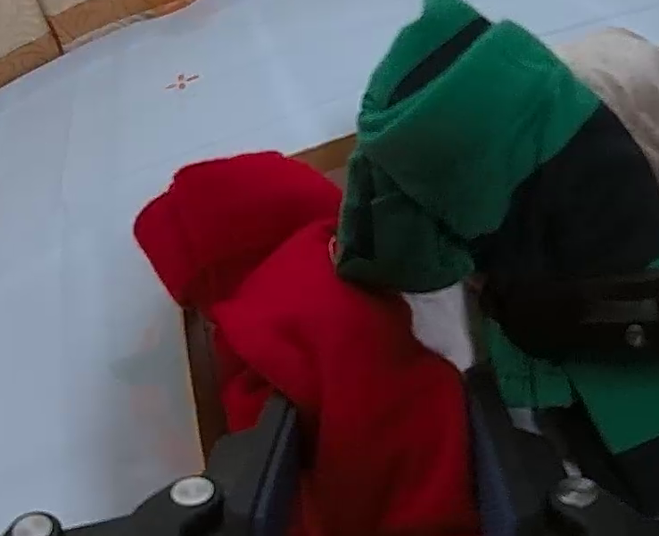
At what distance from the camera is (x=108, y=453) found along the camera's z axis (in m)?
0.174

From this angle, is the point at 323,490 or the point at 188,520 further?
the point at 323,490

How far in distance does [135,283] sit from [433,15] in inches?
6.84

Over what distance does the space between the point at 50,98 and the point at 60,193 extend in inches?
5.61

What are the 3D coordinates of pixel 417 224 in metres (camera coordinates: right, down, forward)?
(0.017, -0.009, 0.107)

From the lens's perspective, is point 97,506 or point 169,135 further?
point 169,135

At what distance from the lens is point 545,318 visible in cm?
10.6

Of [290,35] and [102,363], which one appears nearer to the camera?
[102,363]

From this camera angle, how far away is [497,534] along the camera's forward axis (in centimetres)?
7.7

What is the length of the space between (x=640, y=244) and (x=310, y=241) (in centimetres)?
7.5

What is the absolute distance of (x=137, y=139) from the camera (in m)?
0.298

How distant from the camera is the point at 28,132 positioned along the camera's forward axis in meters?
0.344

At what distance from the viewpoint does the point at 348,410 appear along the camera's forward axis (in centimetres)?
10.2

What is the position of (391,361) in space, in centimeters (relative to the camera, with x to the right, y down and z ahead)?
(1.2, 1.9, 10.8)

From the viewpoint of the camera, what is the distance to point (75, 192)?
279mm

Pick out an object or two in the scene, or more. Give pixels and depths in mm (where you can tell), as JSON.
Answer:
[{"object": "red underwear", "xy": [365, 401], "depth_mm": 103}, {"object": "drawer", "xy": [201, 383]}]

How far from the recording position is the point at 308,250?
12.7 centimetres
